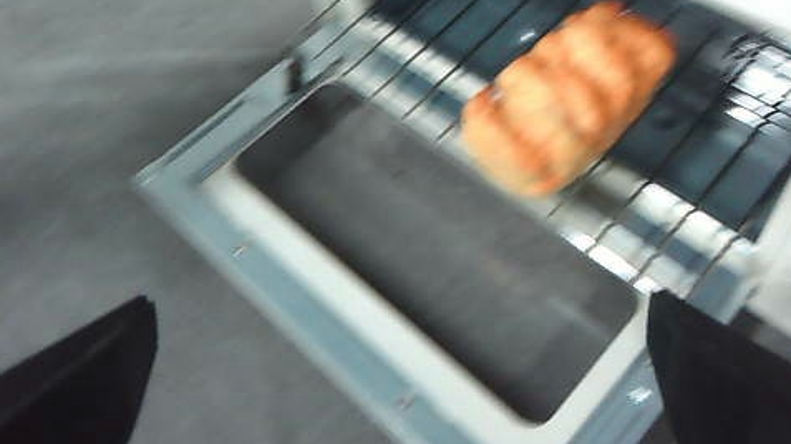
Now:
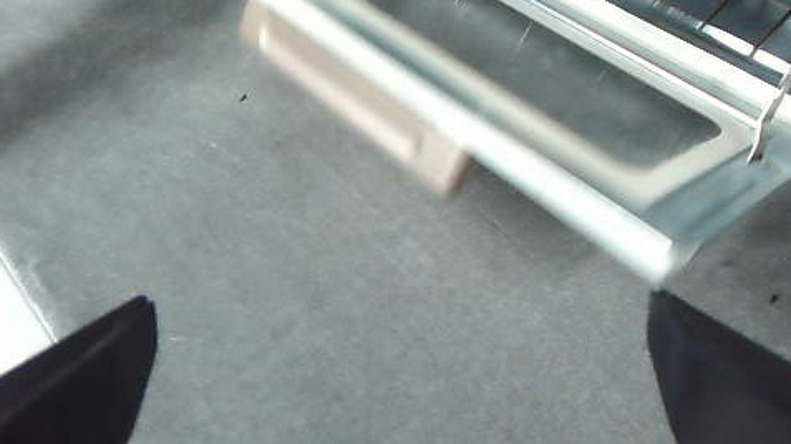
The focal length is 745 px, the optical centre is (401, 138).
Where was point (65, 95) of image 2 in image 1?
[21, 215]
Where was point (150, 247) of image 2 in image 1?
hidden
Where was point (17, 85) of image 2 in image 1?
out of view
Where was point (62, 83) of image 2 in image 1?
[17, 202]
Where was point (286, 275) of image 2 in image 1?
[253, 407]
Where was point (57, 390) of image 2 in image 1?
on the gripper
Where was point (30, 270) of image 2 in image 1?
out of view
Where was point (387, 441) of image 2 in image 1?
out of view
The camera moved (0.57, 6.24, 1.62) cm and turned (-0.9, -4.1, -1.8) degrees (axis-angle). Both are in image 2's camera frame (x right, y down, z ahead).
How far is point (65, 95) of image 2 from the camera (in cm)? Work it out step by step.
Same point in image 1: (21, 215)
Lens distortion: small
Corrected for the turn = (21, 215) rotated by (0.9, 4.1, 1.8) degrees = (84, 190)
Shift in y = 190 - 95 = 95 px
Pixels from centre = 190 - 138 = 52 px
Depth = (focal length * move down - pixels from centre * move ahead) / shift = (745 * 6.24 - 52 * 1.62) / 95 = (4648.8 - 84.24) / 95 = 4564.56 / 95 = 48.0 cm
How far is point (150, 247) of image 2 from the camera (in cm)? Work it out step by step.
Same point in image 1: hidden, so can't triangulate
Depth by eye: about 40.8 cm
